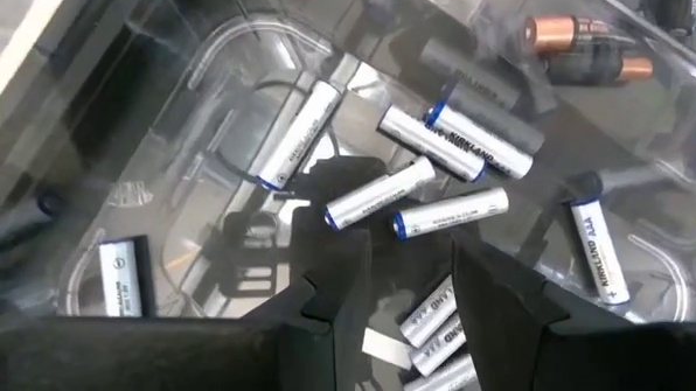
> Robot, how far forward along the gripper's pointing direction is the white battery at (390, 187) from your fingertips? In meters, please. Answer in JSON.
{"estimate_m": 0.034}
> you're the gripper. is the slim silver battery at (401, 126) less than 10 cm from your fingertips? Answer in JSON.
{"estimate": true}
